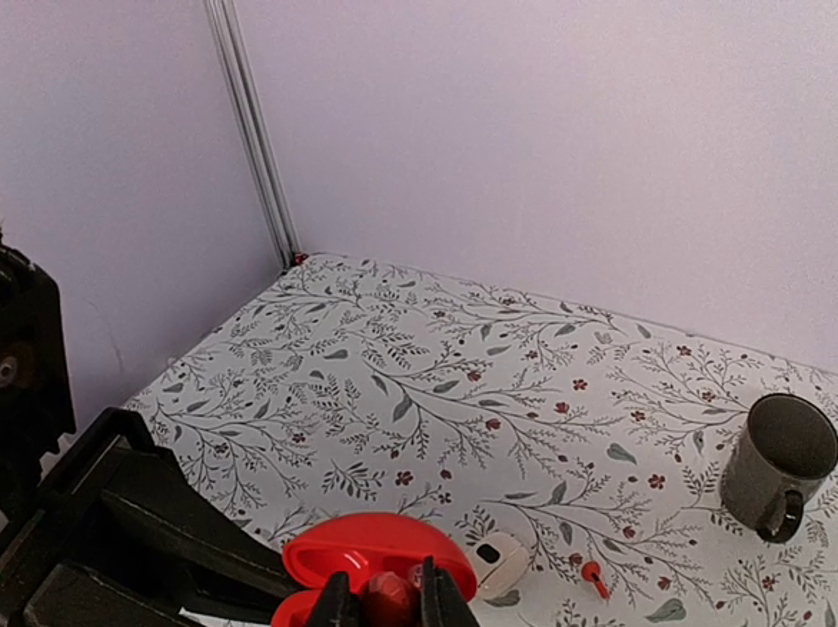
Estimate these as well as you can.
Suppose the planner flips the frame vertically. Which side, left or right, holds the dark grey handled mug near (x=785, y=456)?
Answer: Right.
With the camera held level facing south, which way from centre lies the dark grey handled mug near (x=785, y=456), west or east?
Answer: West.
